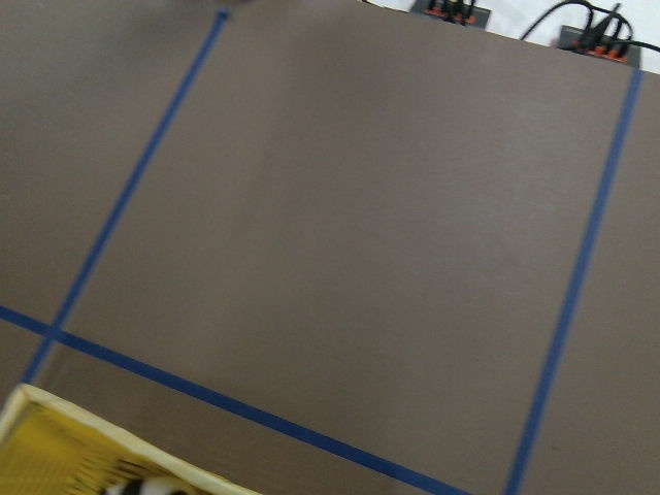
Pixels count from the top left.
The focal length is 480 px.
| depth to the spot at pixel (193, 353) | 39.5 cm |
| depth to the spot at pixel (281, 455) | 36.9 cm |
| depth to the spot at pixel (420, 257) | 40.4 cm |
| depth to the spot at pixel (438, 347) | 38.4 cm |
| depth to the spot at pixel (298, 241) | 41.5 cm |
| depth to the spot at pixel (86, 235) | 42.9 cm |
